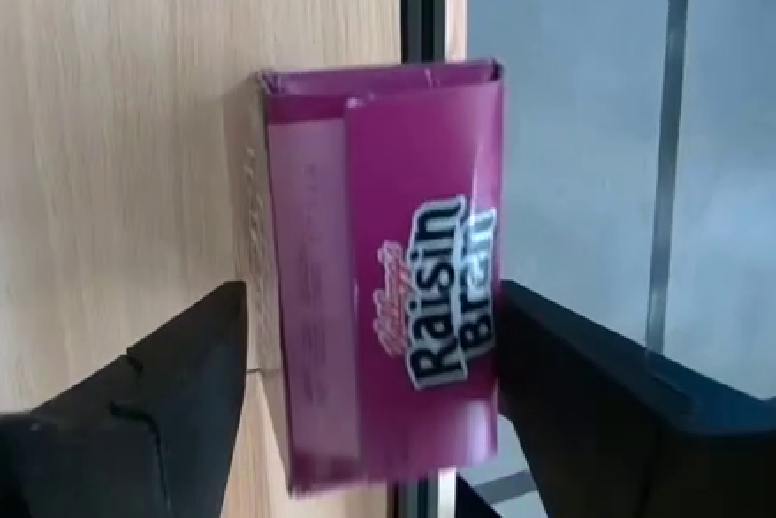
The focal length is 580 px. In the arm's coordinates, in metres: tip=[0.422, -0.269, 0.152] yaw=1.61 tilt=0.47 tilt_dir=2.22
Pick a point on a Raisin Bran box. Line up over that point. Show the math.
Raisin Bran box: at (388, 271)
Going straight down, the gripper lands at: (376, 305)
Gap right in the picture: about -0.011 m, after correcting for the viewing angle (in raw pixels, the point is right of the landing spot)
Gap up in the picture: about 0.011 m
Picture right, in the arm's axes = (cos(yaw), sin(yaw)) = (cos(1.61), sin(1.61)) = (-0.039, 0.999)
Picture up, in the arm's axes = (-sin(yaw), cos(yaw)) = (-0.999, -0.039)
Move = gap right * picture right + gap up * picture up = -0.011 * (-0.039, 0.999) + 0.011 * (-0.999, -0.039) = (-0.011, -0.011) m
New position = tip + move = (0.422, -0.269) + (-0.011, -0.011) = (0.411, -0.280) m
Length of the move = sqrt((-0.011)^2 + (-0.011)^2) = 0.016 m
Already lined up (within 0.02 m)? 0.016 < 0.02, so yes
